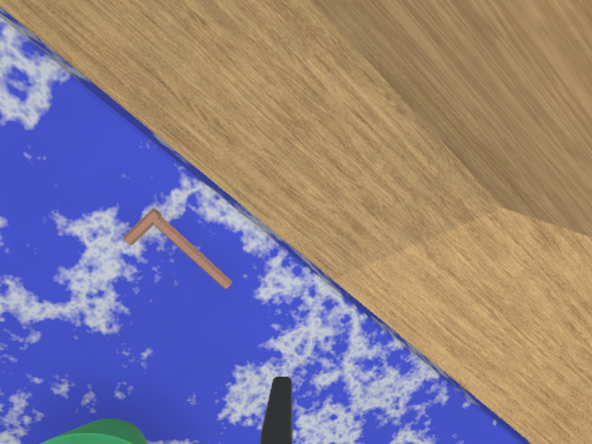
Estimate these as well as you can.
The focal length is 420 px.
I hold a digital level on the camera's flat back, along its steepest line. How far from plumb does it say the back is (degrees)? 77
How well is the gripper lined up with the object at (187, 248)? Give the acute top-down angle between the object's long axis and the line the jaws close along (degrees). 49
